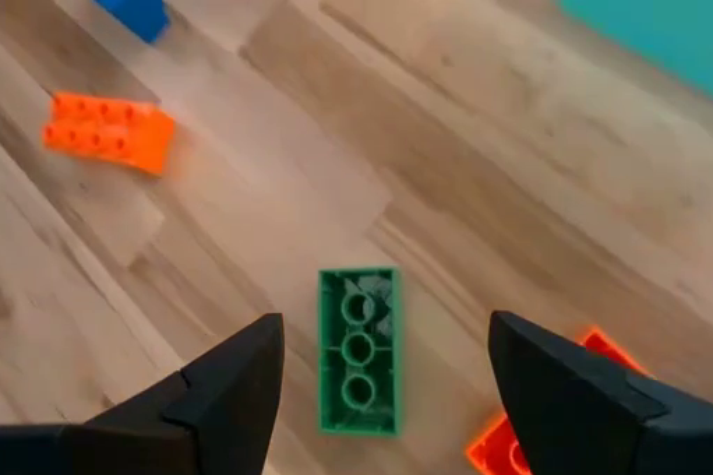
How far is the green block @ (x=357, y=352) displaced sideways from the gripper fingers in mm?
Something like 7 millimeters to the left.

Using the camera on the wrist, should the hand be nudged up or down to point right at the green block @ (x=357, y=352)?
Nudge it down.

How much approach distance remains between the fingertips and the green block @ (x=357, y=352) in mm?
The green block @ (x=357, y=352) is 70 millimeters ahead.

